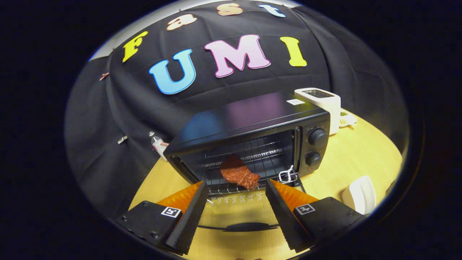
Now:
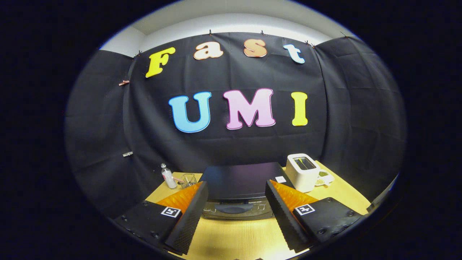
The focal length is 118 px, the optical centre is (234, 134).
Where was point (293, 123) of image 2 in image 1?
[291, 64]
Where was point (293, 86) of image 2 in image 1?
[280, 32]
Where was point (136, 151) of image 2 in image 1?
[130, 134]
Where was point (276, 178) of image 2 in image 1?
[289, 101]
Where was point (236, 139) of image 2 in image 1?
[230, 86]
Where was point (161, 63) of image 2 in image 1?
[135, 46]
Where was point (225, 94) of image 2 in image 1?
[206, 46]
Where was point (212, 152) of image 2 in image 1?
[206, 109]
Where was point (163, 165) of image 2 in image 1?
[151, 133]
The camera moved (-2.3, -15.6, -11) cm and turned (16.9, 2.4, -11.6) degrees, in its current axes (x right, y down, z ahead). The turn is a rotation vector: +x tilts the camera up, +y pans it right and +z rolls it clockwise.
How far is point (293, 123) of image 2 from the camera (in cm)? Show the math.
In image 1: (291, 64)
Lens distortion: too large to triangulate
Depth by eye ~ 85.2 cm
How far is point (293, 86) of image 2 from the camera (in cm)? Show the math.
In image 1: (280, 32)
Lens distortion: too large to triangulate
Depth by eye ~ 78.5 cm
